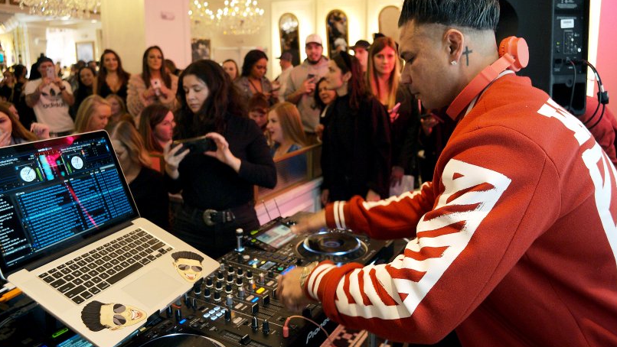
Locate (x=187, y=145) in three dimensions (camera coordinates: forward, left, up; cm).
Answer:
(201, 51, 12)

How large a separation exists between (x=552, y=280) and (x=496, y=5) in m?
0.61

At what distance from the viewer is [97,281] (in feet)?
3.69

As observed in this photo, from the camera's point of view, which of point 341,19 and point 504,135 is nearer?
point 504,135

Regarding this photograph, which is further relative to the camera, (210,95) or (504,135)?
(210,95)

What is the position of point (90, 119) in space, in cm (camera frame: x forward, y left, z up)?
(301, 137, 34)

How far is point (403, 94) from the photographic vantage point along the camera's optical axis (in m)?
3.78

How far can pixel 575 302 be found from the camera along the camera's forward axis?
98 centimetres

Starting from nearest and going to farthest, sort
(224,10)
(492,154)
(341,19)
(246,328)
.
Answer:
(492,154) < (246,328) < (224,10) < (341,19)

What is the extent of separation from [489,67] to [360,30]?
1184 cm

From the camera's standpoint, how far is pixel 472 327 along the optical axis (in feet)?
3.60

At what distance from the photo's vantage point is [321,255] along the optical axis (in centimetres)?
156

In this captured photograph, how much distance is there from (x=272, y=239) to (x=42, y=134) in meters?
1.42

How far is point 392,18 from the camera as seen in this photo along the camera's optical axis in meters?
11.8

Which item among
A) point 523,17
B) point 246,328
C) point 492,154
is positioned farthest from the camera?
point 523,17

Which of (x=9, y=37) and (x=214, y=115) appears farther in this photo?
(x=9, y=37)

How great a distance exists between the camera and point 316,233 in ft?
5.75

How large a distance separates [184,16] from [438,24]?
6.01m

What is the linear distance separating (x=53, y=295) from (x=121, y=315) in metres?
0.16

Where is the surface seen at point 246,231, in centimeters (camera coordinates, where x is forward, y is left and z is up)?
(224, 29, -28)

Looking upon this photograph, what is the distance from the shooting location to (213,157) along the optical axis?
2.25 m

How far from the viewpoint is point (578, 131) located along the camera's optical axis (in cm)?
95

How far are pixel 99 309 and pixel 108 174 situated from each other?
449 millimetres
